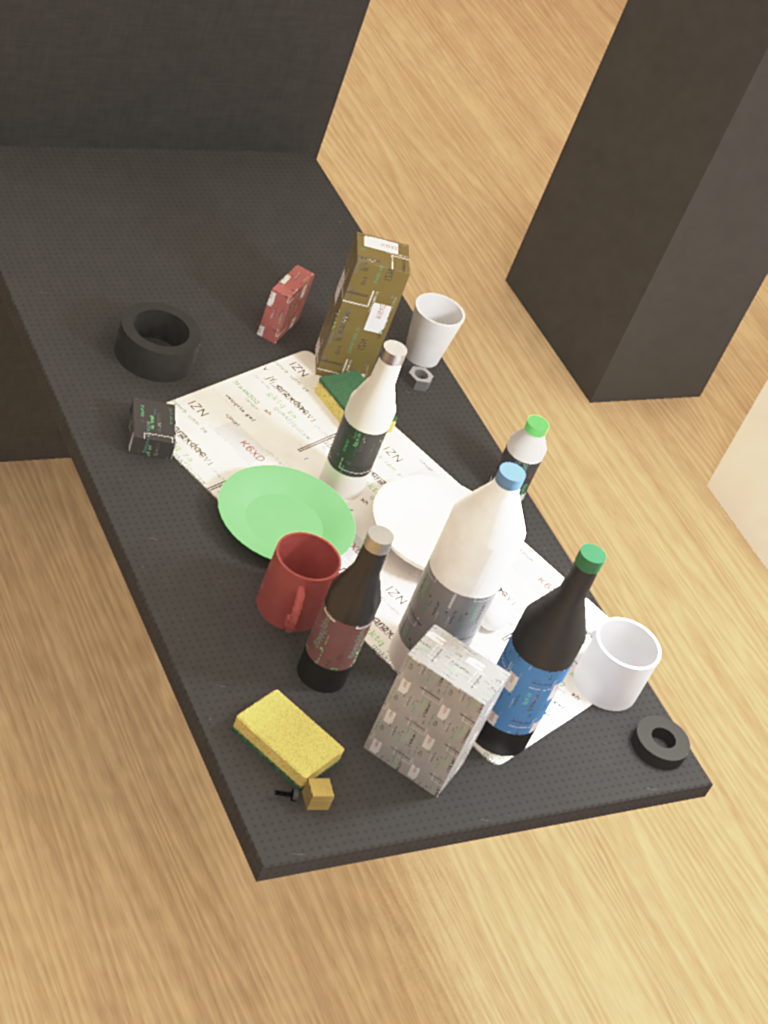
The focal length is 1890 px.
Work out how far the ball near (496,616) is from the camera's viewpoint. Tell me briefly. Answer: The depth of the ball near (496,616) is 7.6 feet.
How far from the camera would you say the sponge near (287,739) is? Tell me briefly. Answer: The estimated depth of the sponge near (287,739) from the camera is 6.8 feet.
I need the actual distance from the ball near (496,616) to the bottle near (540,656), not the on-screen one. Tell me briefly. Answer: The distance of the ball near (496,616) from the bottle near (540,656) is about 0.8 feet.
